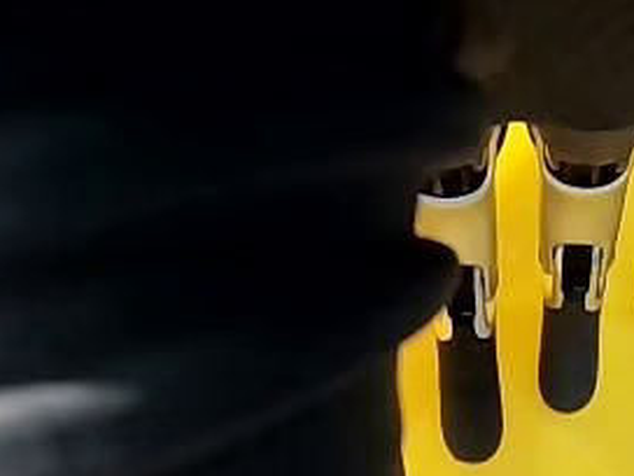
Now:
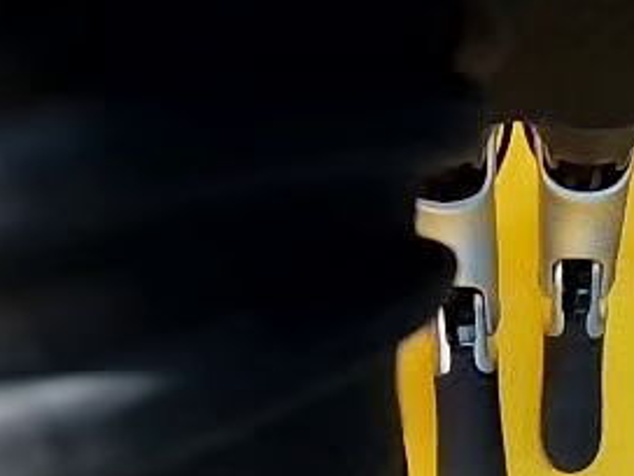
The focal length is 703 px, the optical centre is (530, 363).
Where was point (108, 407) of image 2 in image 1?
on the gripper
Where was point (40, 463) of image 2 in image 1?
on the gripper
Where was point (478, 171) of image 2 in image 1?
on the gripper
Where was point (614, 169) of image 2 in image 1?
on the gripper
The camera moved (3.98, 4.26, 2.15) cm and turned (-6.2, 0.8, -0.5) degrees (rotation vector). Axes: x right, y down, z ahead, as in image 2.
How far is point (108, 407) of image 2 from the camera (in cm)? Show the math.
In image 1: it moves with the camera, so can't triangulate
Depth ~ 4.9 cm
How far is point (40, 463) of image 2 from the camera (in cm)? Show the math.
In image 1: it moves with the camera, so can't triangulate
Depth ~ 4.9 cm
